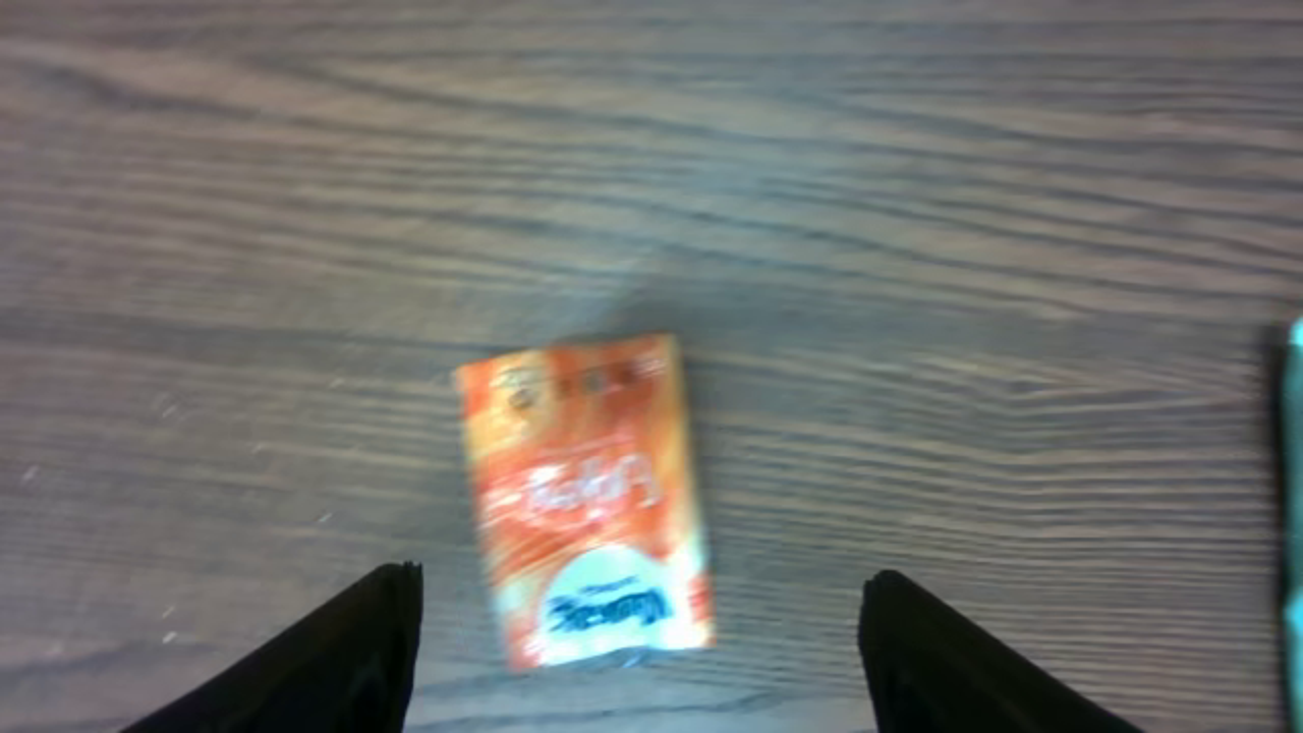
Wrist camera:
**How long is the small orange plastic packet at (577, 414) at its longest point? Give it in cm. Just the number.**
7.2

**Width of the small orange plastic packet at (577, 414) greater than 10 cm?**
No.

